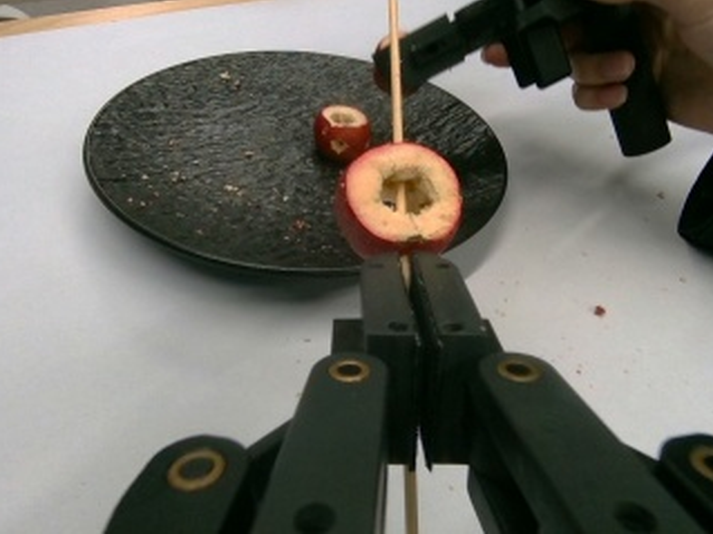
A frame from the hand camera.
Q1. Which of the two, point [148, 213] or point [432, 369], is further from the camera? Answer in a sentence.
A1. It would be point [148, 213].

Q2. Which of the two, point [702, 300] or point [231, 394], is further from the camera? Answer in a sentence.
A2. It would be point [702, 300].

Q3. Which of the two, point [54, 492] or point [289, 398], is further from the camera? Answer in a sentence.
A3. It would be point [289, 398].

Q4. How far from the camera would you say point [385, 342] is? Tell me briefly.
A4. Roughly 8cm from the viewpoint.

Q5. How much is the distance from point [432, 369] to point [54, 492]? Tell me briefly.
A5. Roughly 12cm.

Q6. How far apart, point to point, are point [289, 398] and point [702, 300]? Tell me briefly.
A6. Close to 20cm.

